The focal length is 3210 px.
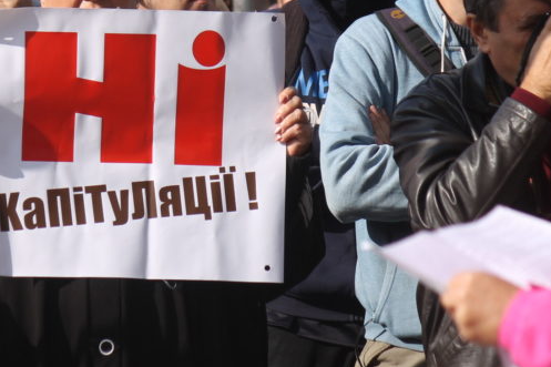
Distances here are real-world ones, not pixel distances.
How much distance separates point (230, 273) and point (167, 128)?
15.8 inches

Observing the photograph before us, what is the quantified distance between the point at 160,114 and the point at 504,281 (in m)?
2.80

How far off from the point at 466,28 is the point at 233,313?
125 cm

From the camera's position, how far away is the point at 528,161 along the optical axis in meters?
6.60

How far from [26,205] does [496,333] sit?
2799 millimetres

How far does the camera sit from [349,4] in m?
10.3

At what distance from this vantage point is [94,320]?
7799 mm

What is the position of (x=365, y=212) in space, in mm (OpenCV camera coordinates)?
(227, 73, 8128)

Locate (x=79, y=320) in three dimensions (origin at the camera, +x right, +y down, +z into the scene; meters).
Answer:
(-0.48, 0.33, 7.80)

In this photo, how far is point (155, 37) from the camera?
7.96 meters

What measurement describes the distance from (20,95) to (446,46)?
141cm

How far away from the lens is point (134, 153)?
7912mm

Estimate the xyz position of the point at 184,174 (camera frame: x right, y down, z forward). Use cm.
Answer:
(-22, -2, 793)

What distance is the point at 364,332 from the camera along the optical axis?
9049 mm

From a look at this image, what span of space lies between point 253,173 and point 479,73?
950 millimetres

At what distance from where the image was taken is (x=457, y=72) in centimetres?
738

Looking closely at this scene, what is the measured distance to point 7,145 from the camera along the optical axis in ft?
25.6

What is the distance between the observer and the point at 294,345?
969cm
